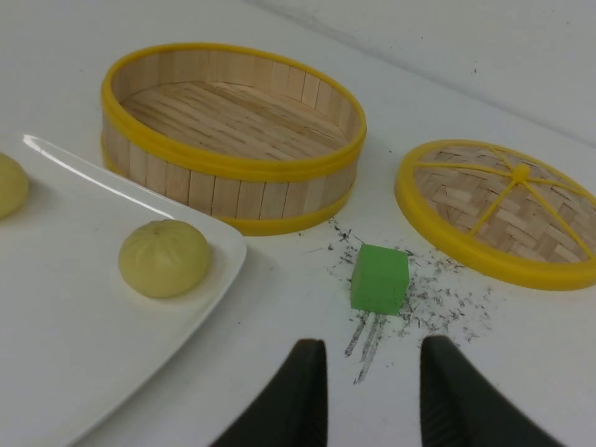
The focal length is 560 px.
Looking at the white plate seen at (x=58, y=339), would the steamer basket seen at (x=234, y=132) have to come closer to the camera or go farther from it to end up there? closer
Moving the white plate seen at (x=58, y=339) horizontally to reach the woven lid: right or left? right
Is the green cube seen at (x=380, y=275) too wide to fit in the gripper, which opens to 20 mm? Yes
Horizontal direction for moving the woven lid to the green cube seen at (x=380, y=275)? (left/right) left
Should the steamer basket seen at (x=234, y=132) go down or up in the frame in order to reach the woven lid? down
